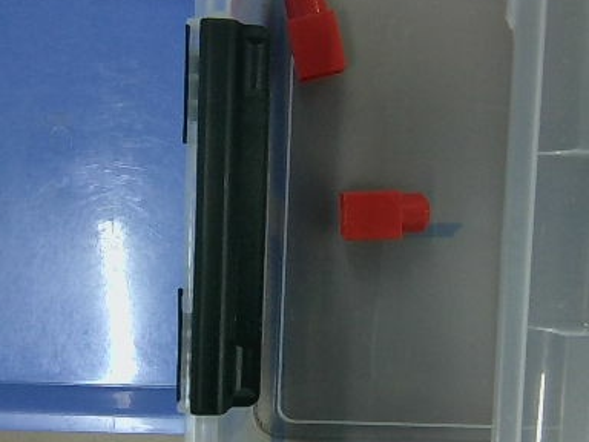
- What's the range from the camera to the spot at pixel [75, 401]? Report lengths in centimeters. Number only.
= 48.7
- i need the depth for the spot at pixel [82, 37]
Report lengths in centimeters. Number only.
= 48.1
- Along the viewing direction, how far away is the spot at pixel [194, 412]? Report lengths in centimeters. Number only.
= 32.2
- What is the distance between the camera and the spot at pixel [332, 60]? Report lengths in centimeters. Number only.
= 45.4
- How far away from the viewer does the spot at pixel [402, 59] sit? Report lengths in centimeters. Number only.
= 48.5
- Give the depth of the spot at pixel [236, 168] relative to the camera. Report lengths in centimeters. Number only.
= 32.0
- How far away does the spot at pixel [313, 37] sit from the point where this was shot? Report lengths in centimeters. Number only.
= 45.1
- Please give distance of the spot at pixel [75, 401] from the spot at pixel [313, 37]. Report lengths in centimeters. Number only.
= 29.2
